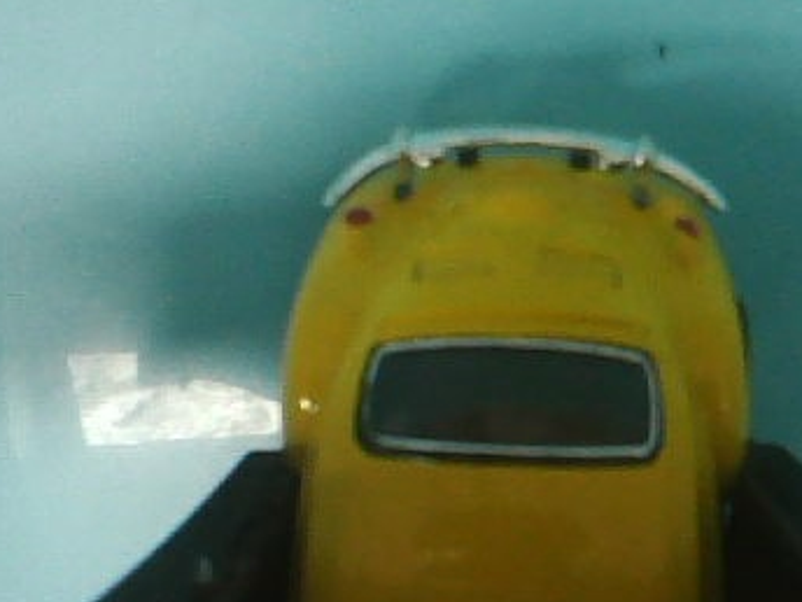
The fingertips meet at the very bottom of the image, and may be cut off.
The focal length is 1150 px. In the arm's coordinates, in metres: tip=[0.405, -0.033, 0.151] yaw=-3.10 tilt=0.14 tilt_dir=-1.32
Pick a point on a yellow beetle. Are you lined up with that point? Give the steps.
Yellow beetle: at (518, 386)
Spot straight below the gripper: (508, 590)
Gap right in the picture ~ 0.000 m
Gap up in the picture ~ 0.023 m
Picture right, in the arm's axes = (cos(yaw), sin(yaw)) = (cos(-3.10), sin(-3.10)) = (-0.999, -0.042)
Picture up, in the arm's axes = (-sin(yaw), cos(yaw)) = (0.042, -0.999)
Move = gap right * picture right + gap up * picture up = 0.000 * (-0.999, -0.042) + 0.023 * (0.042, -0.999) = (0.001, -0.023) m
Goal = tip + move = (0.405, -0.033) + (0.001, -0.023) = (0.406, -0.056) m
Distance to move = sqrt(0.001**2 + (-0.023)**2) = 0.023 m
Lined up (within 0.02 m)? 0.023 >= 0.02, so no
